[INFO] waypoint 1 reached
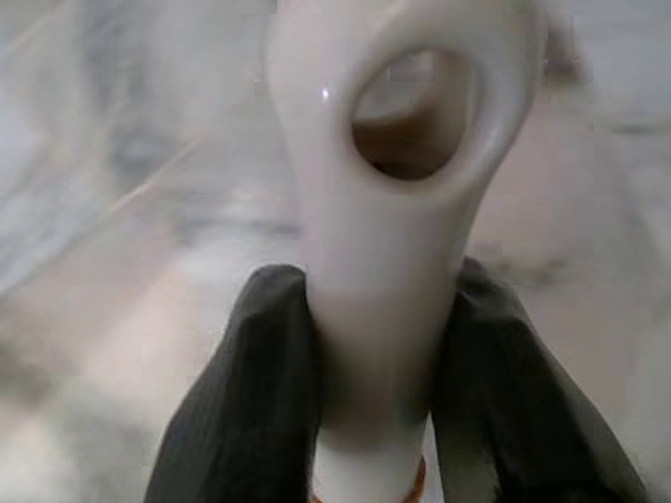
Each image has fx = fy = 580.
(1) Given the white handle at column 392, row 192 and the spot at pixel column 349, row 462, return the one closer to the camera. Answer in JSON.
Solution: {"value": "white handle at column 392, row 192"}
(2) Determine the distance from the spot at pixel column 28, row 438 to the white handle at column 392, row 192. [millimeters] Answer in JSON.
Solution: {"value_mm": 710}
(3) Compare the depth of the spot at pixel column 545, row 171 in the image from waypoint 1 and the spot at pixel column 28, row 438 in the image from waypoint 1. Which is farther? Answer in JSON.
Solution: {"value": "spot at pixel column 545, row 171 in the image from waypoint 1"}
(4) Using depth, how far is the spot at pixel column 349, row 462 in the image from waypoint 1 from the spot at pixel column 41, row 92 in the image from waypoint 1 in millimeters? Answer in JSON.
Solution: {"value_mm": 827}
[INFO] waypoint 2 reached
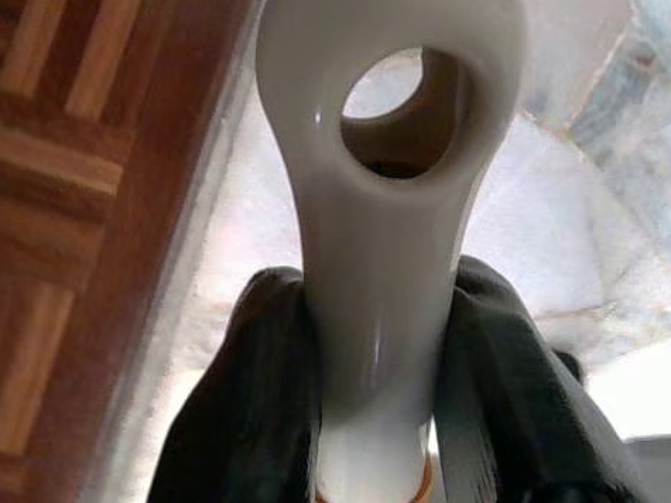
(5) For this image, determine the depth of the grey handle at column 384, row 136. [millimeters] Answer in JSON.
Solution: {"value_mm": 74}
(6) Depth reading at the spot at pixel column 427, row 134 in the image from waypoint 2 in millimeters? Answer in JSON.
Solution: {"value_mm": 72}
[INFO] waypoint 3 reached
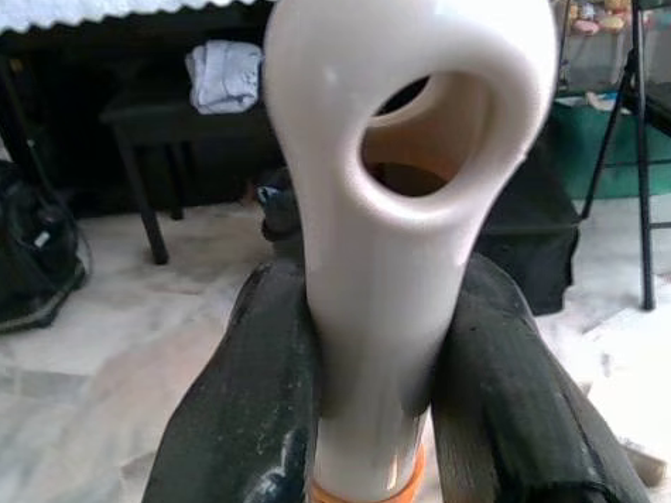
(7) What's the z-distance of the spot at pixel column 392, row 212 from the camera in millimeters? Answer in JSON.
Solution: {"value_mm": 62}
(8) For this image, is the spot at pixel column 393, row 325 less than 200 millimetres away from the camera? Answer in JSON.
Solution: {"value": true}
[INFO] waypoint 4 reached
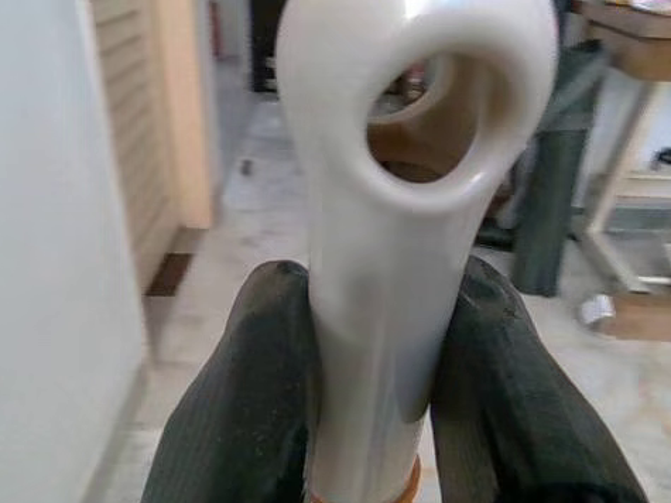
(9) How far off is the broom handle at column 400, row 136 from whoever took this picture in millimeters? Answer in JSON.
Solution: {"value_mm": 68}
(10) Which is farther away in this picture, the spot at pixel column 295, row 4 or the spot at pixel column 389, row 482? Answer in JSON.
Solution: {"value": "spot at pixel column 389, row 482"}
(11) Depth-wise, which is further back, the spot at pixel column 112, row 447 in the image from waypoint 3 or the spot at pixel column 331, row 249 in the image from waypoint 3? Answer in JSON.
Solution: {"value": "spot at pixel column 112, row 447 in the image from waypoint 3"}
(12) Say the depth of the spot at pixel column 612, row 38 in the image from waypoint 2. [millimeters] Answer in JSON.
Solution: {"value_mm": 692}
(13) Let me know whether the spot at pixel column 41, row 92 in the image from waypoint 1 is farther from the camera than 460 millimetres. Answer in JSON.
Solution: {"value": true}
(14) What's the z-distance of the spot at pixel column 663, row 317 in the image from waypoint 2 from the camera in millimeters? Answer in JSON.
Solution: {"value_mm": 673}
